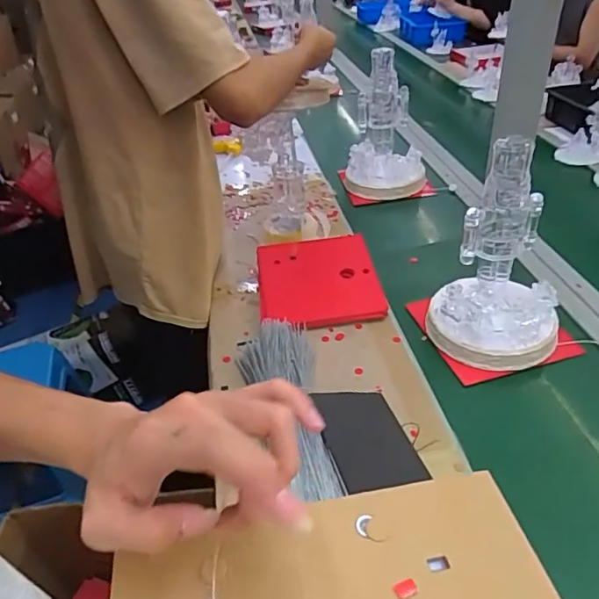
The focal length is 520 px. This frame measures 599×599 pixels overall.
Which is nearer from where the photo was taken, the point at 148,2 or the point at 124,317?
the point at 148,2

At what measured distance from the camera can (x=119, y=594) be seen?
263 mm

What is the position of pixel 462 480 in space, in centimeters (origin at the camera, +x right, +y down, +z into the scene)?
(9.7, 10.8, 31.0)

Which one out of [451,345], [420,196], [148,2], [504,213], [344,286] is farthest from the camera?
[420,196]

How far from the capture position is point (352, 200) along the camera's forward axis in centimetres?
134.9

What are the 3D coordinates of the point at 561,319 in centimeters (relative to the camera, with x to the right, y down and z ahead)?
(44.4, 3.3, 87.9)

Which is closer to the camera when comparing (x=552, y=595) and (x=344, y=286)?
(x=552, y=595)

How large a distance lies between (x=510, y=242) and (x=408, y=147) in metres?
0.721

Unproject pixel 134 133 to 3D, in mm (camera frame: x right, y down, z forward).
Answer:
(-255, -256, 802)

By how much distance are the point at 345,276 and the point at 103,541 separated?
0.807m

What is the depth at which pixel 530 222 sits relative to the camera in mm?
800

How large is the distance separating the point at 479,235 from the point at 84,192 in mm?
664

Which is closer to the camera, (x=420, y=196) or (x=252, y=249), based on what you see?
(x=252, y=249)

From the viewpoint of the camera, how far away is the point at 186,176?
2.829ft

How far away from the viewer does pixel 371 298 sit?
37.55 inches

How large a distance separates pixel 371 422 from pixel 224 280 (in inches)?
19.04

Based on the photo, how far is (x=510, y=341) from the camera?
32.09 inches

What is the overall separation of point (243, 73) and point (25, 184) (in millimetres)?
2087

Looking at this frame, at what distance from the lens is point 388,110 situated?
50.60 inches

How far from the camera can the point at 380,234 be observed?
3.940 ft

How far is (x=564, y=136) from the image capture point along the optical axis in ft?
4.779

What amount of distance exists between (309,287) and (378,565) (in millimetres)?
734

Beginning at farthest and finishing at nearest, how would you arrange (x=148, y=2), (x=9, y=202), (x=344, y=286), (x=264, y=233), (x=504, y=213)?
(x=9, y=202), (x=264, y=233), (x=344, y=286), (x=504, y=213), (x=148, y=2)
